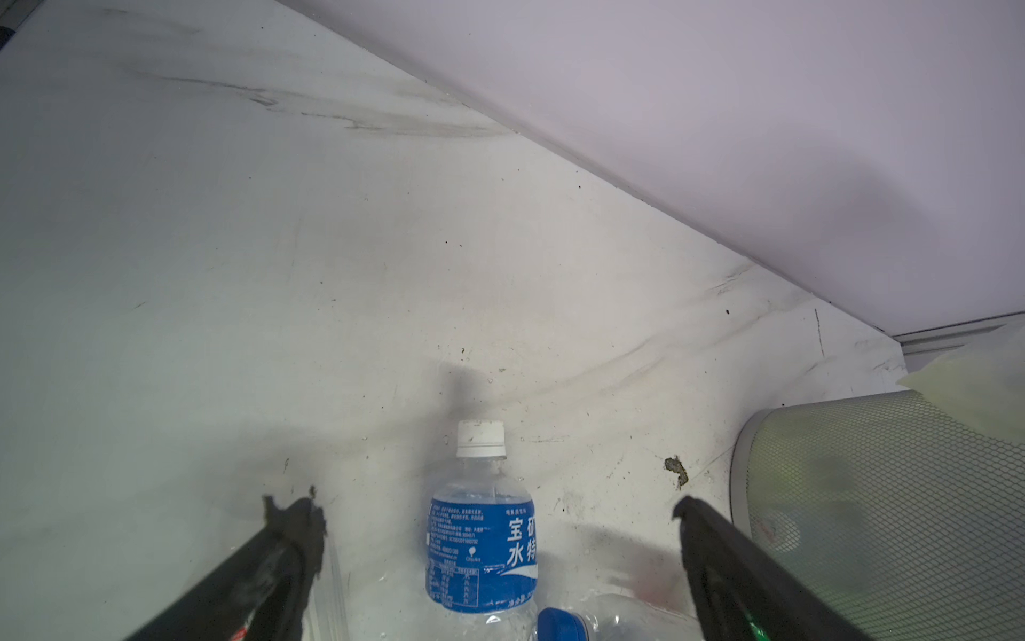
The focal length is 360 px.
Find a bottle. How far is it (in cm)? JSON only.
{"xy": [482, 535], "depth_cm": 18.9}
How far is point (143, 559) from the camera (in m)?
0.17
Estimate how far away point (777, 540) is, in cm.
32.3
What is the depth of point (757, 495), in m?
0.34
